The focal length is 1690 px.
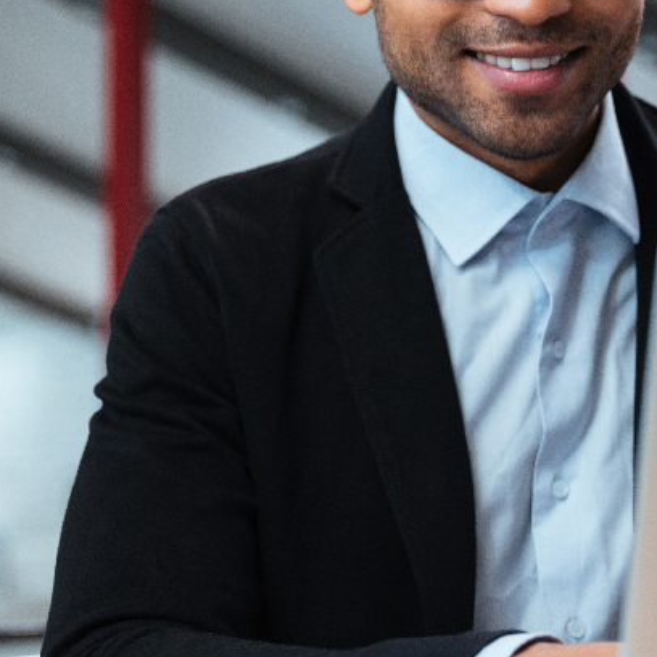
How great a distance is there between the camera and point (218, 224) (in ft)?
4.06

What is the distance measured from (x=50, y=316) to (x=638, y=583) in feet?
28.3

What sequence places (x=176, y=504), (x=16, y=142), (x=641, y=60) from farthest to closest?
(x=16, y=142) → (x=641, y=60) → (x=176, y=504)

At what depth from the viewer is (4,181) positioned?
331 inches

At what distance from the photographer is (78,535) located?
1048 mm

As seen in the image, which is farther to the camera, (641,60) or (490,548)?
(641,60)

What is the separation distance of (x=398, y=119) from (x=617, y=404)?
278 mm

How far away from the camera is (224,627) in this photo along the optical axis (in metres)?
1.05

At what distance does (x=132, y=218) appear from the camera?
5440mm

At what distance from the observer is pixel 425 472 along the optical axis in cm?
114

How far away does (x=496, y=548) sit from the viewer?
116 centimetres

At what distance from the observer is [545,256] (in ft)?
4.04

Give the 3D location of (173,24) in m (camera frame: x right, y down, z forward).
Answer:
(-0.64, -1.26, 7.02)

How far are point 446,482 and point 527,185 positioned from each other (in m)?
0.25

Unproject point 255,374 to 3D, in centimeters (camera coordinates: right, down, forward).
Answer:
(-5, 3, 117)

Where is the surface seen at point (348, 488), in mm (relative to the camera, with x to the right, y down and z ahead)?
(14, 109, 1157)

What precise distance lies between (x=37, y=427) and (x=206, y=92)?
2.91 m

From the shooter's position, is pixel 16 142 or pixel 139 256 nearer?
pixel 139 256

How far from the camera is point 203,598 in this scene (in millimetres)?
1040

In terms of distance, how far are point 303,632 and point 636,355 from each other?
31 cm

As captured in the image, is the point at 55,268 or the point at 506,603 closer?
the point at 506,603

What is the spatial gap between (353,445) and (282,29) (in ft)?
19.2

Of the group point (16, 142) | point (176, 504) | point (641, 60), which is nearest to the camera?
point (176, 504)
